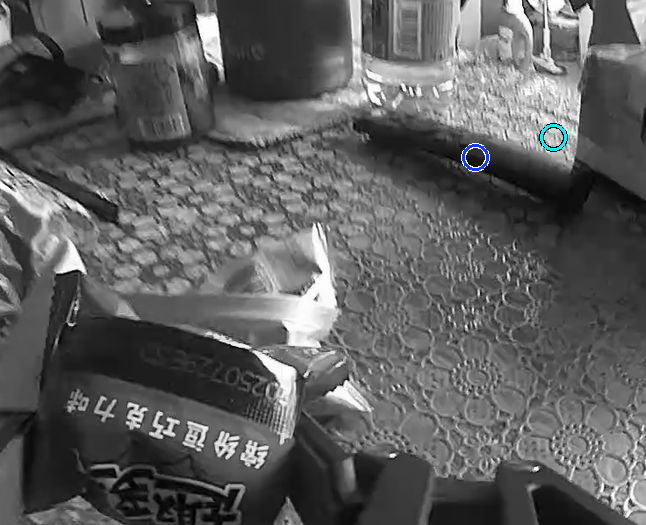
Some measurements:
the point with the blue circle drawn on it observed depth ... 33.6 cm.
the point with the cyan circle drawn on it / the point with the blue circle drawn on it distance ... 8.9 cm.
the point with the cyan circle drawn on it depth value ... 39.0 cm.
